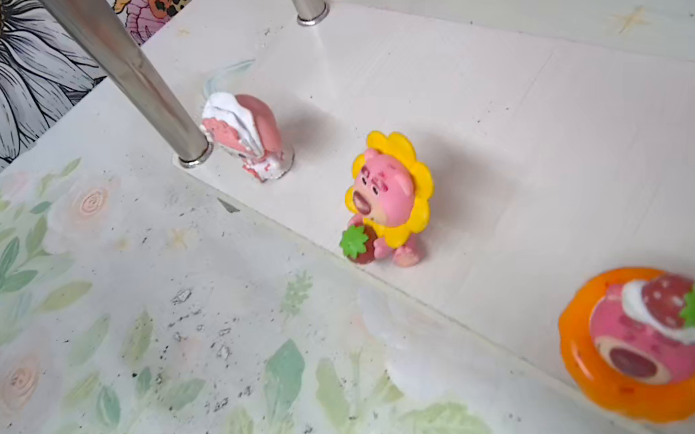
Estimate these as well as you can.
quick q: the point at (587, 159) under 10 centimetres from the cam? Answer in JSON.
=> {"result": false}
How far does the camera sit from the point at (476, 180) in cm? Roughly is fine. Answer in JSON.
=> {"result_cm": 27}
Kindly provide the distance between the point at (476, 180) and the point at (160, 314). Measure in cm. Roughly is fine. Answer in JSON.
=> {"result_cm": 27}
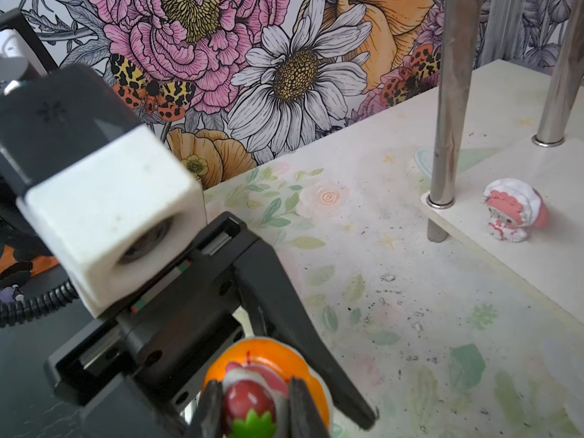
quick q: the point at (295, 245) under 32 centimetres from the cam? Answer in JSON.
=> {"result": false}
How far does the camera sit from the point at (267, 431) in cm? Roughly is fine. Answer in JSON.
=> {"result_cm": 7}
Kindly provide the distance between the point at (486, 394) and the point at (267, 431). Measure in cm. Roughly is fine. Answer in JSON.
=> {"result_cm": 33}
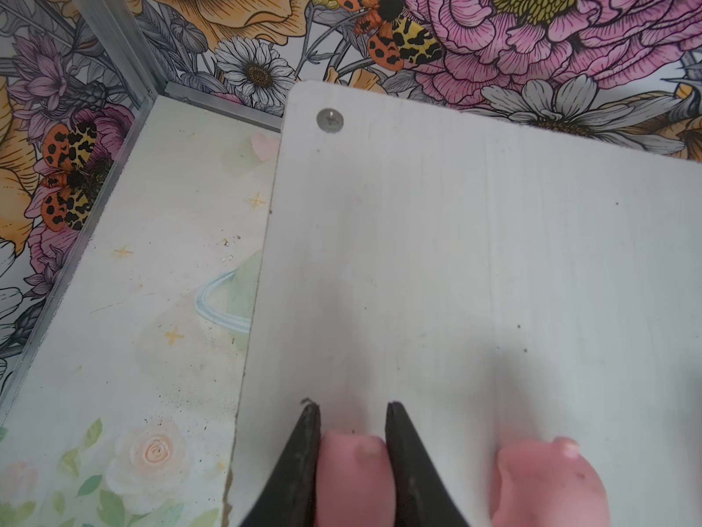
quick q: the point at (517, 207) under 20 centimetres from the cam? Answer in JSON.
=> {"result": true}
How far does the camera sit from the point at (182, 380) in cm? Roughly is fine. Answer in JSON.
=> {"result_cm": 41}
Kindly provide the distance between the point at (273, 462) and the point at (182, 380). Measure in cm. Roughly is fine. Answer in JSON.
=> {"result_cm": 38}
